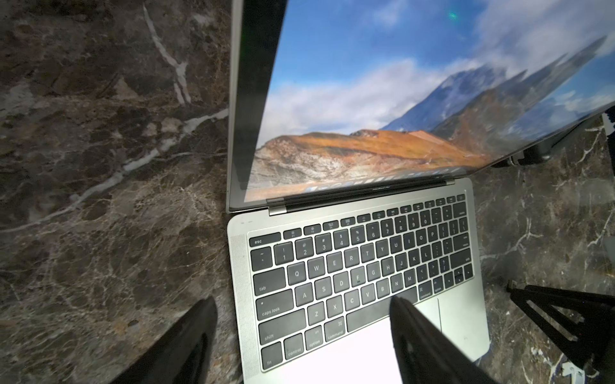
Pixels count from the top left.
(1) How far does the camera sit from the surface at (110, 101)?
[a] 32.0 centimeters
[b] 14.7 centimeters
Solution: [b]
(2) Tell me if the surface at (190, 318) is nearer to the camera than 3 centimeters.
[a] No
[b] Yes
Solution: [a]
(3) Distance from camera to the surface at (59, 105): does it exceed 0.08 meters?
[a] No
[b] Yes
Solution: [b]
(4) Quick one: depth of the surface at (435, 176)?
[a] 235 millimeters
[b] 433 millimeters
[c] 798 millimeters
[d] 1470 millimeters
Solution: [a]
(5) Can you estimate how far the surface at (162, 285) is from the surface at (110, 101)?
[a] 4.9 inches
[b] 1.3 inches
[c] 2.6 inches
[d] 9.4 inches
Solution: [a]
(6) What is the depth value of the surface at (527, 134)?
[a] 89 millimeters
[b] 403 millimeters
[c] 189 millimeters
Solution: [c]
